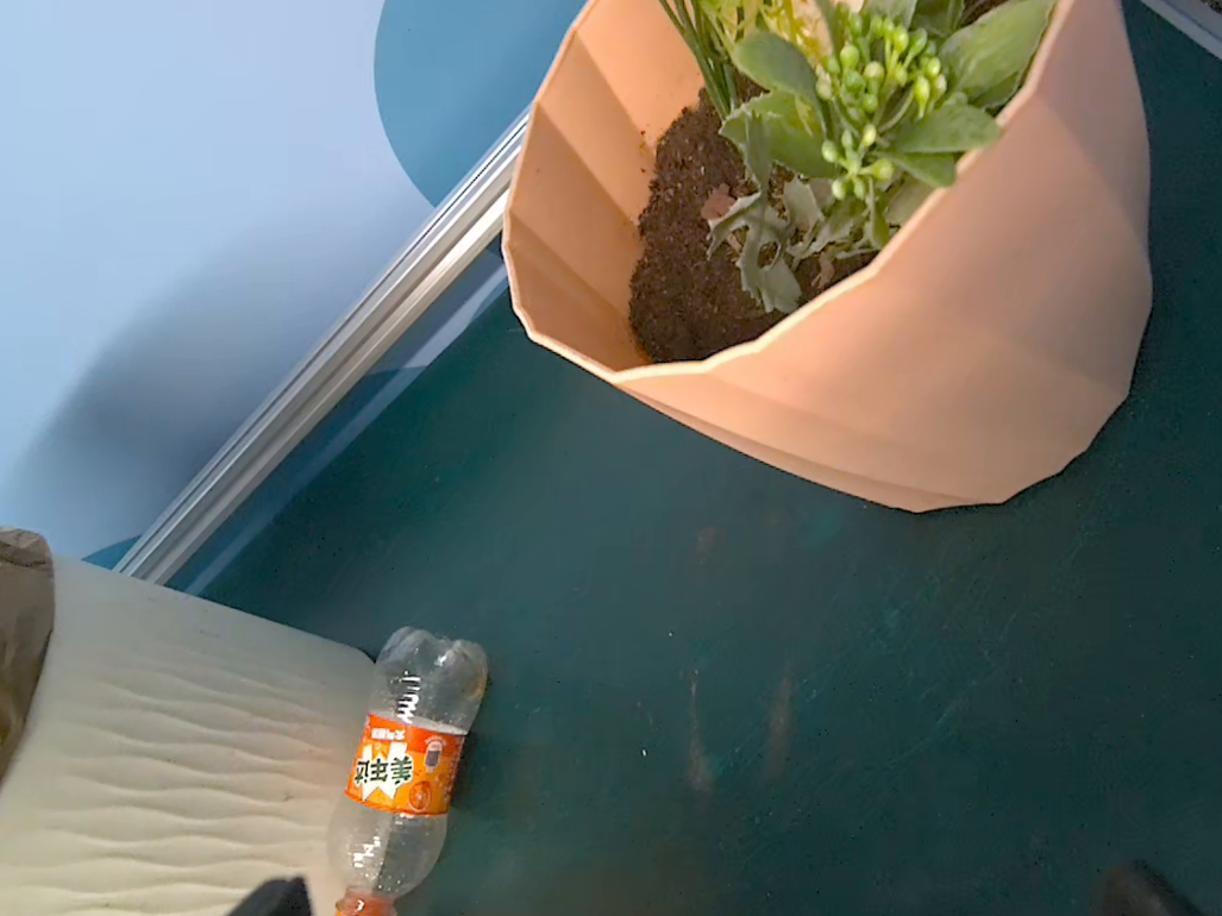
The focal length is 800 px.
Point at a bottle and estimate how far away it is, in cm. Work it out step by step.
Pixel: (387, 830)
Opposite edges: (348, 782), (448, 809)
Apparent size = √((448 - 348)² + (809 - 782)²) = 104 px
Real size ≈ 5.5 cm
Depth = focal length × real size / apparent size = 800 × 5.5 / 104 = 42.3 cm
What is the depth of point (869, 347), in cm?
19.6
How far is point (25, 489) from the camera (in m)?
0.656
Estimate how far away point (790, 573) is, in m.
0.377
